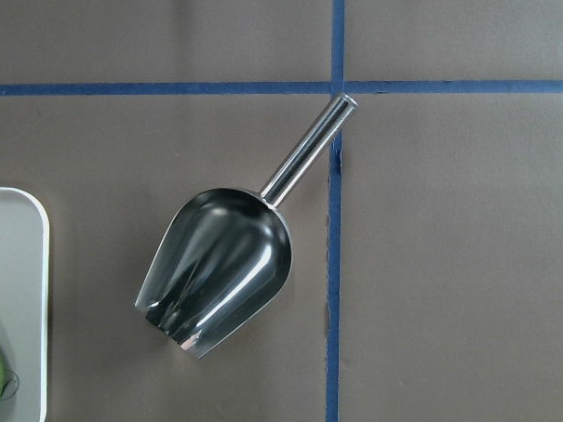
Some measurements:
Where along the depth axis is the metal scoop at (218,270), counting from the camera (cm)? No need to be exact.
About 34cm

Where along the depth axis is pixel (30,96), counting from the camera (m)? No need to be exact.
About 0.37m

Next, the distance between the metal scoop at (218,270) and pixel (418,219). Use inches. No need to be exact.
About 7in

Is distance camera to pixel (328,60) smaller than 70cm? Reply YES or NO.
YES

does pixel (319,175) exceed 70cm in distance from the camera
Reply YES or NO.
NO

